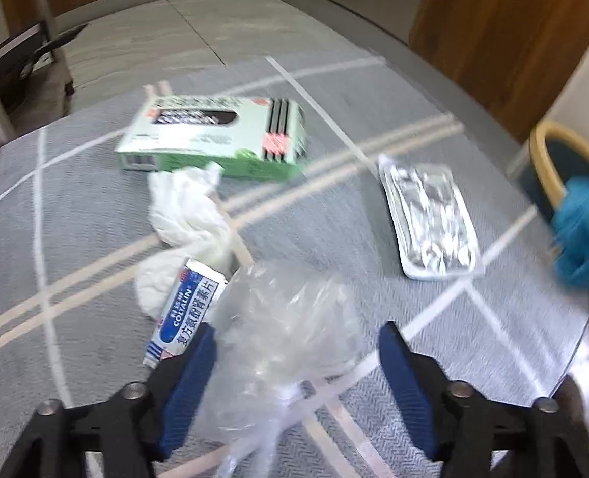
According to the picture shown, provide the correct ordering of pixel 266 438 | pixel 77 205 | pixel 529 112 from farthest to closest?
1. pixel 529 112
2. pixel 77 205
3. pixel 266 438

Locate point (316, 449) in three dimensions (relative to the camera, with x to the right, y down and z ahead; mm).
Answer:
(10, 100, 125)

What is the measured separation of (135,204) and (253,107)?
113 mm

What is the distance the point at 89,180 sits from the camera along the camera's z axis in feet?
0.634

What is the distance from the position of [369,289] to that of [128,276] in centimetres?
14.0

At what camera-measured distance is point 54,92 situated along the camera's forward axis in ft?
1.478

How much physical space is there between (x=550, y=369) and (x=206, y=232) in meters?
0.248

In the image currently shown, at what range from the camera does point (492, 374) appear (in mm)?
150

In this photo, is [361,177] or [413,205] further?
[361,177]

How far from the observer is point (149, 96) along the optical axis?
25.0cm

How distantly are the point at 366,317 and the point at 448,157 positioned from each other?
0.559 ft

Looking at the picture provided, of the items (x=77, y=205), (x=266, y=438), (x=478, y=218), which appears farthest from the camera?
(x=478, y=218)

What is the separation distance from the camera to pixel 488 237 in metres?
0.205

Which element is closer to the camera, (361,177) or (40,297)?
(40,297)

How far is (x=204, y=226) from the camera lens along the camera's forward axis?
0.552 ft

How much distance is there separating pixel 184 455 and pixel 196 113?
8.69 inches

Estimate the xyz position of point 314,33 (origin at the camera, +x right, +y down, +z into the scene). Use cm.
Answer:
(6.3, -67.6, 86.9)

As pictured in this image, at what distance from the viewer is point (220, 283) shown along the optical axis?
141mm

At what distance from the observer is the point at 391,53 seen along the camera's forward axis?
2.431 feet

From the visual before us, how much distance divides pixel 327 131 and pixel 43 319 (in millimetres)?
246

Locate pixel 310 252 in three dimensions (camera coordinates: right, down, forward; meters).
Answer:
(0.009, 0.008, 0.184)

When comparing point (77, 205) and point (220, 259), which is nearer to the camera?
point (220, 259)

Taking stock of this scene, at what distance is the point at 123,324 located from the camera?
14.7 centimetres
